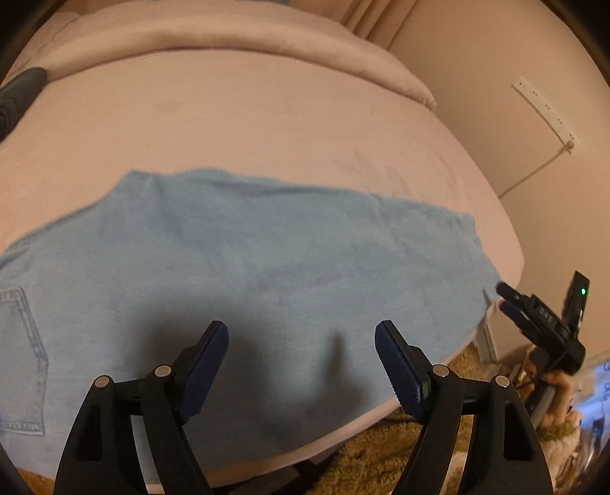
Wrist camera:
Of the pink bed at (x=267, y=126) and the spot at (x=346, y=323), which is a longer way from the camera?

pink bed at (x=267, y=126)

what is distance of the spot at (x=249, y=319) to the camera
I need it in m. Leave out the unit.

0.154

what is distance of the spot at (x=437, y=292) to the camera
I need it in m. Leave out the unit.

0.234

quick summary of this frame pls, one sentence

A wrist or hand-held camera with black gripper fingers in view looks at denim clothing laid out on a pink bed, with someone holding another black device on the right.

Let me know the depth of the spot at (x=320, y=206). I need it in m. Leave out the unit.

0.226

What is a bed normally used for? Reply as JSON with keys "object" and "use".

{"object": "bed", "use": "sleeping or resting"}

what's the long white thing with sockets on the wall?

a power strip

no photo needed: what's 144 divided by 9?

144 divided by 9 is 16.

